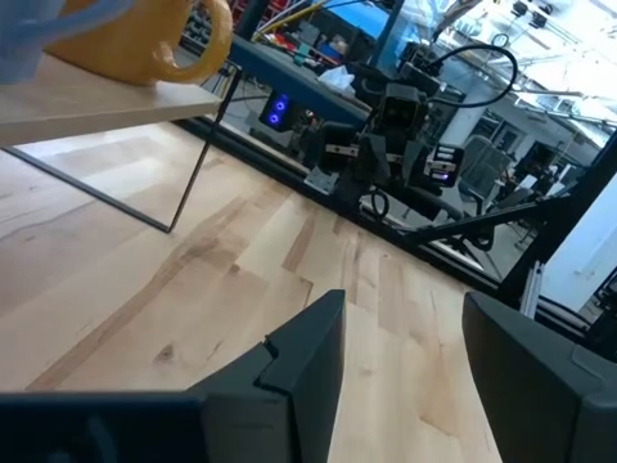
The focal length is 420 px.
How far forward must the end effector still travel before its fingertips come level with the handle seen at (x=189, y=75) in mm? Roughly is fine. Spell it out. Two hundred thirty-two millimetres
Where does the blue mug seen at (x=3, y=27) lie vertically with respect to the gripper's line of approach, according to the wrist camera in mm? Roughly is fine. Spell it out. Seventy-eight millimetres up
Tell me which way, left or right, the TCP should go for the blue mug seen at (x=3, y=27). Left
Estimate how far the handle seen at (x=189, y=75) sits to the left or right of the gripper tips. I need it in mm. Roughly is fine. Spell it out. One hundred forty-four millimetres to the left
